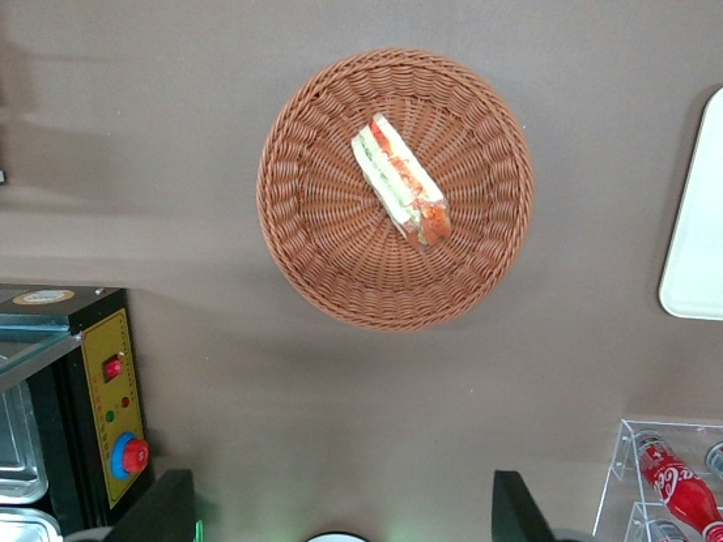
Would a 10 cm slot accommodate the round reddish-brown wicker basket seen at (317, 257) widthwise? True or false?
false
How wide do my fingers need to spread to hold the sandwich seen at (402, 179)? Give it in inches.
around 2.0 in
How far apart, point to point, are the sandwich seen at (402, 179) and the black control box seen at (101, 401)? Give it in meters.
around 0.423 m
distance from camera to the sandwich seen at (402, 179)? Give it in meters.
around 0.482 m
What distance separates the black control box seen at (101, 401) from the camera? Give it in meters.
around 0.579 m
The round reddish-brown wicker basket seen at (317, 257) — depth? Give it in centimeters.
around 59.4 cm
